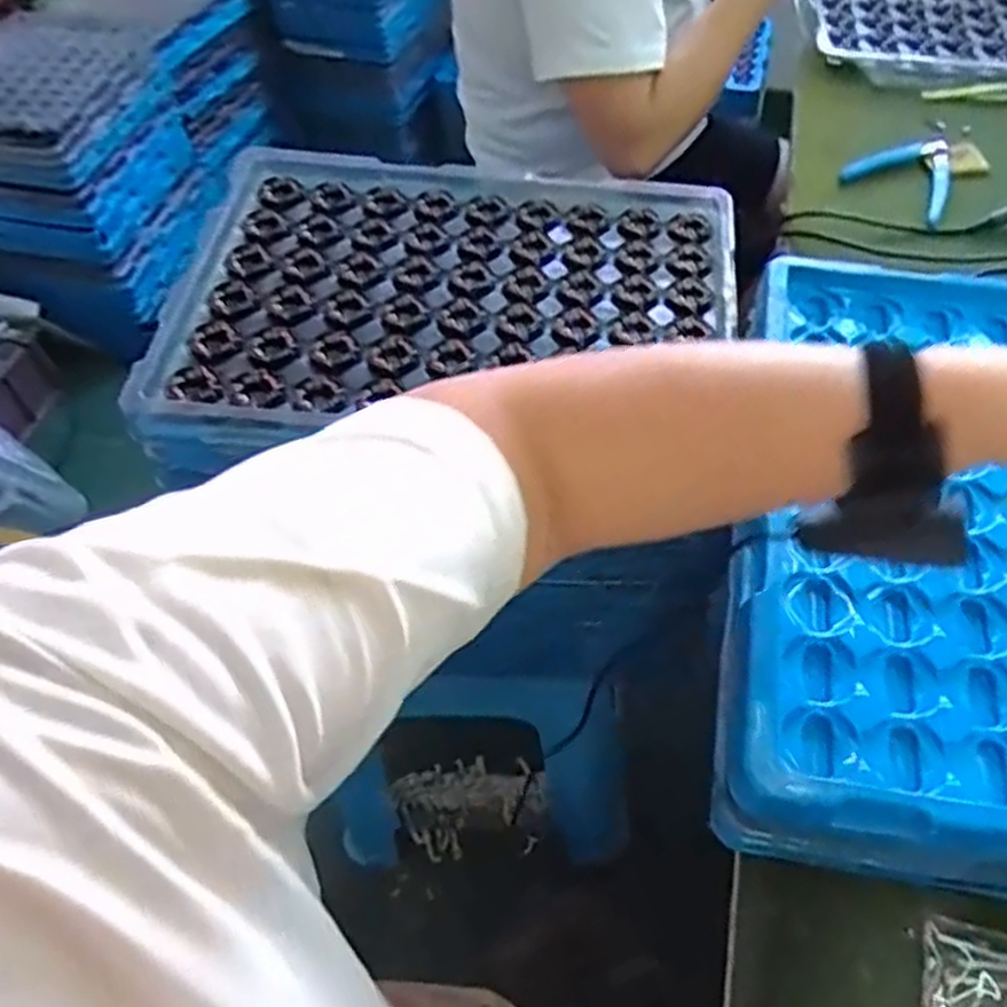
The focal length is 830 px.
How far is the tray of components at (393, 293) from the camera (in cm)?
57.5
